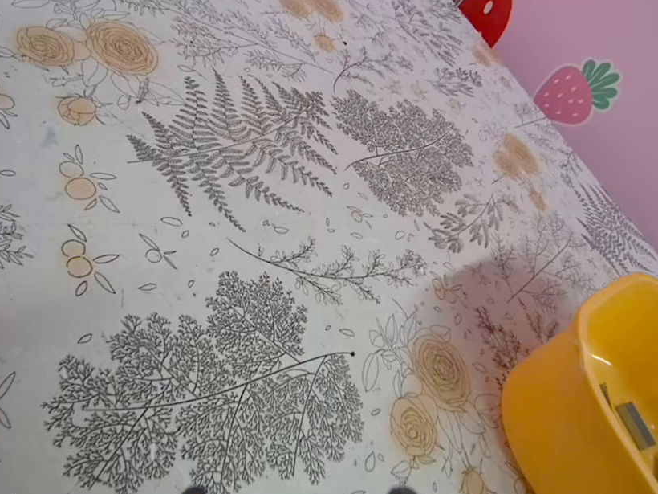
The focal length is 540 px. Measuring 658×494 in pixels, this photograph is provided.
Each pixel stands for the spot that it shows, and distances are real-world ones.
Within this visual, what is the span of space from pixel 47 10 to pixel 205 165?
0.375ft

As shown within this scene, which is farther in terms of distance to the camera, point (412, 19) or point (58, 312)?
point (412, 19)

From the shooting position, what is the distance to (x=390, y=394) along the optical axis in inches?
10.51

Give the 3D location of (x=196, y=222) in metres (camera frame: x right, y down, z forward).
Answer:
(-0.064, -0.011, 0.254)

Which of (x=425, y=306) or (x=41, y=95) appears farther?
(x=425, y=306)

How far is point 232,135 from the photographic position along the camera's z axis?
30.0 cm

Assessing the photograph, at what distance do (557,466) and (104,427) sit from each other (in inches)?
7.99

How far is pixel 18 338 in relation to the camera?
18.5cm

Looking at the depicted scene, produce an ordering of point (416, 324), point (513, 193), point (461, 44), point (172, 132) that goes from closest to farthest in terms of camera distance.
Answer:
point (172, 132), point (416, 324), point (513, 193), point (461, 44)

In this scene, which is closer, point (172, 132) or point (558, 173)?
point (172, 132)

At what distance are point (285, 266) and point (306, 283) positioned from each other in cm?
1.4

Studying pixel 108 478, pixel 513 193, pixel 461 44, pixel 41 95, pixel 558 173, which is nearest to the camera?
pixel 108 478

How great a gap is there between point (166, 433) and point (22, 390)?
5.1 centimetres

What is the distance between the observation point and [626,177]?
24.40 inches

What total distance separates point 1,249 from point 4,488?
0.261 ft

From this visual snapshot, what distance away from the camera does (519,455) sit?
28.4 cm

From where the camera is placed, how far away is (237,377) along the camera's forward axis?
22.5 centimetres

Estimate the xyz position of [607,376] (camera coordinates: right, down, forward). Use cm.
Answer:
(18.2, 7.9, 37.1)

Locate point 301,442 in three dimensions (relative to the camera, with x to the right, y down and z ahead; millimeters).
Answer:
(-12, 75, 227)

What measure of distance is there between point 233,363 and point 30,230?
9.5 centimetres

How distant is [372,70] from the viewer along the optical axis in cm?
43.2

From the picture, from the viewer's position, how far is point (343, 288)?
28.6 cm

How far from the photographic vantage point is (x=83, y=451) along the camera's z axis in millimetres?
179
